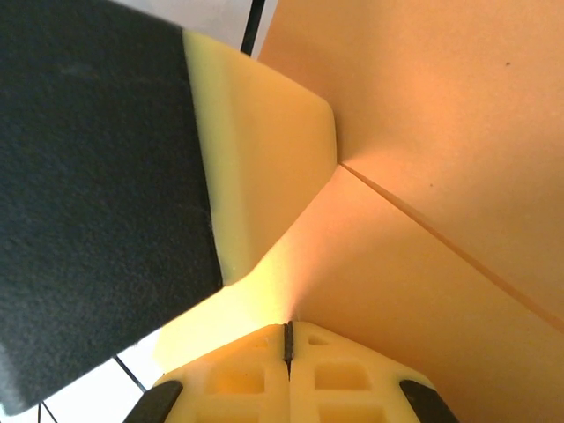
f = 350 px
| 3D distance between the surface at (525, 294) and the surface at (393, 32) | 0.05 m |
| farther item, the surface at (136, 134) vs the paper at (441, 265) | The paper at (441, 265) |
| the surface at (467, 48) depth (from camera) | 0.06 m |
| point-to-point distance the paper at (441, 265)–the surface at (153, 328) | 0.05 m |
